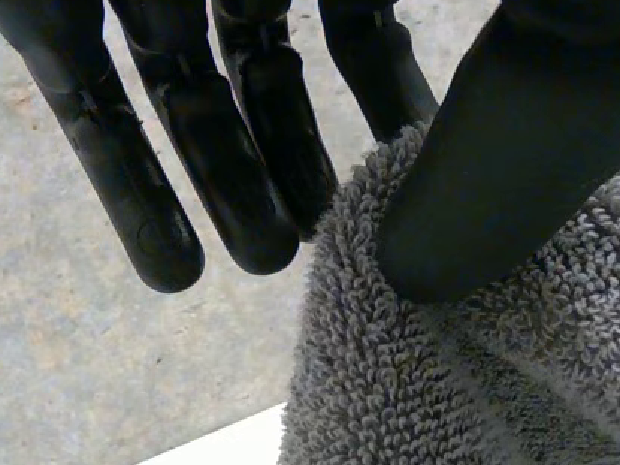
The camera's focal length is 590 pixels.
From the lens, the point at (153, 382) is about 65 centimetres away.
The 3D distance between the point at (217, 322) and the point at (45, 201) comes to 22 centimetres.
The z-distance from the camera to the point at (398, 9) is 75 centimetres.
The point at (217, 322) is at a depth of 67 centimetres.
